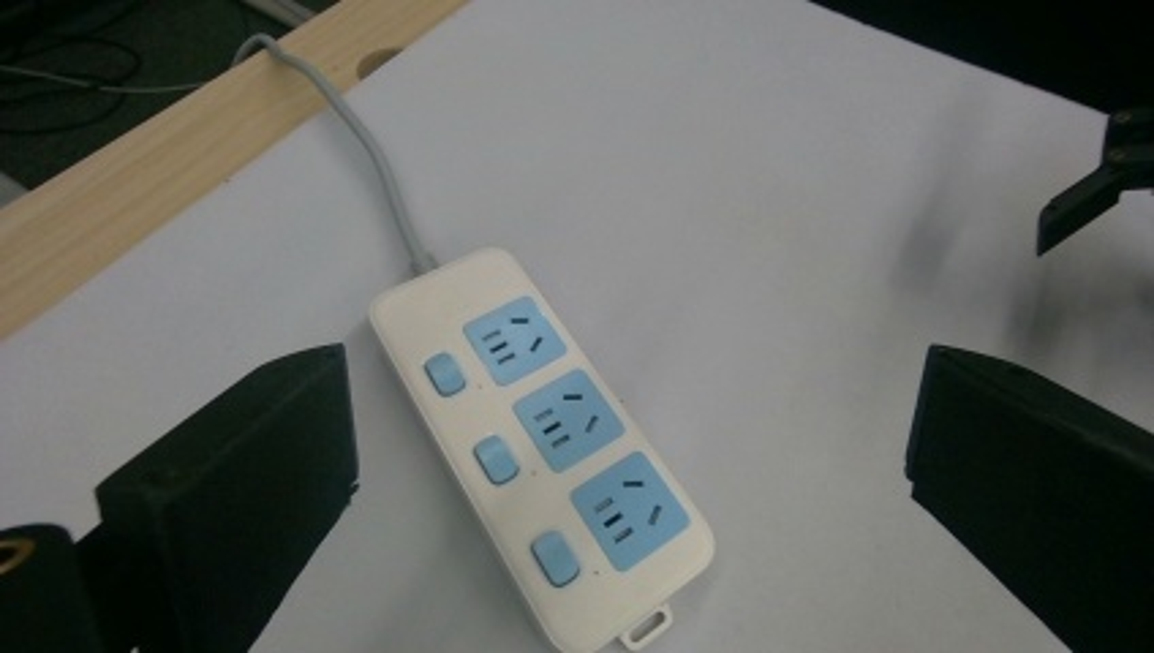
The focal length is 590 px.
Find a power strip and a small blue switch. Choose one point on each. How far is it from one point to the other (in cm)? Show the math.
Power strip: pixel (600, 531), depth ≈ 21.4 cm
Small blue switch: pixel (553, 556), depth ≈ 20.7 cm
Gap across the image ≈ 1.8 cm
Depth gap = 21.4 − 20.7 = 0.7 cm
Total distance = √(gap across the image² + depth gap²) = √(1.8² + 0.7²) = 1.9 cm
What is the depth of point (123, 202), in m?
0.329
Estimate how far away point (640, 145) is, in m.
0.359
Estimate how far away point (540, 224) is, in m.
0.321
